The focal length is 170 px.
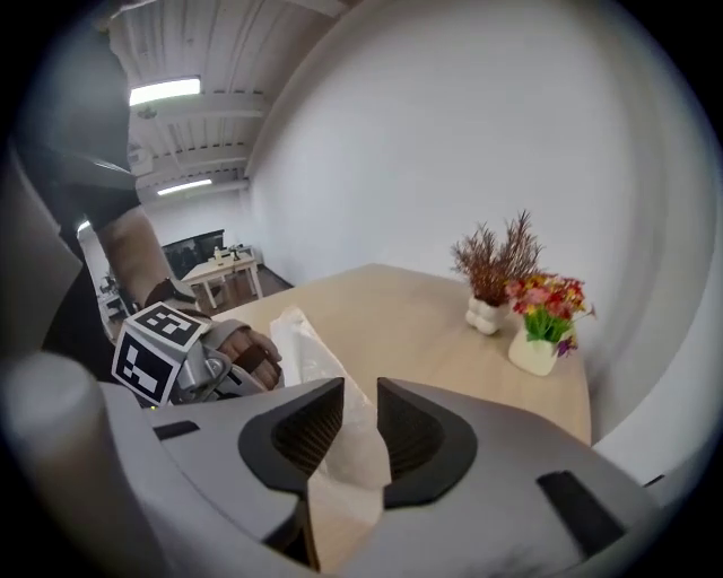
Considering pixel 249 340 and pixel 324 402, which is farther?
pixel 249 340

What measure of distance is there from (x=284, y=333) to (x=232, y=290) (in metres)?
3.484

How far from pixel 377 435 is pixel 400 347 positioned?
202 millimetres

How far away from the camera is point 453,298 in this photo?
22.67 inches

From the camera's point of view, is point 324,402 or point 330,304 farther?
point 330,304

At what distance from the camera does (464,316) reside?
462mm

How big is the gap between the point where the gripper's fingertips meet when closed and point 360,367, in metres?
0.244

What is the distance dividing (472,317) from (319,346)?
39.7cm

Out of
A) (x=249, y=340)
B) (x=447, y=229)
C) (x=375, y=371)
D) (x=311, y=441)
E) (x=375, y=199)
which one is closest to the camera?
(x=311, y=441)

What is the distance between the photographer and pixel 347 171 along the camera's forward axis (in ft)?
3.439

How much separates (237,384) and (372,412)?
0.202 m

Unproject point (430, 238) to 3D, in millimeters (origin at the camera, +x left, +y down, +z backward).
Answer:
(-334, -255, -795)

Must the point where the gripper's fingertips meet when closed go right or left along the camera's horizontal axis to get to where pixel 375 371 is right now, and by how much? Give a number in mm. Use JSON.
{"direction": "right", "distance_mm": 30}

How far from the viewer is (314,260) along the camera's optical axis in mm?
1774

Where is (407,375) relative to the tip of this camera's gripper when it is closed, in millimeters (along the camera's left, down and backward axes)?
(-89, 110, -192)

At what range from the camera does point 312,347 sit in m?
0.391

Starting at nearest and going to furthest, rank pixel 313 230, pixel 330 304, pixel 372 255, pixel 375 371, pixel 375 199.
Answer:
1. pixel 375 371
2. pixel 330 304
3. pixel 375 199
4. pixel 372 255
5. pixel 313 230

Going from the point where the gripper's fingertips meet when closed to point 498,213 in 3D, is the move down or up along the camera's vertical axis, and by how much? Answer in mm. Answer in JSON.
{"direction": "up", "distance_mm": 356}

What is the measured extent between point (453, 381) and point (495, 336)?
7.66 inches

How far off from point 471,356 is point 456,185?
69.5 cm

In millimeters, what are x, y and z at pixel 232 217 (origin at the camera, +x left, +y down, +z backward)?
(3568, -1970, -3723)

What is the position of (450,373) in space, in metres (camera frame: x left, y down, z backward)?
(-0.167, 0.161, -0.289)

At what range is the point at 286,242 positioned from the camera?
7.330 ft

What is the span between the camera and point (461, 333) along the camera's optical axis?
0.394m

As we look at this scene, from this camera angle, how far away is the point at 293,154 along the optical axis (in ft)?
4.903

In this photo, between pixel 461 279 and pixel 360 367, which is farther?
pixel 461 279

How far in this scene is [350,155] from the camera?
0.979 m
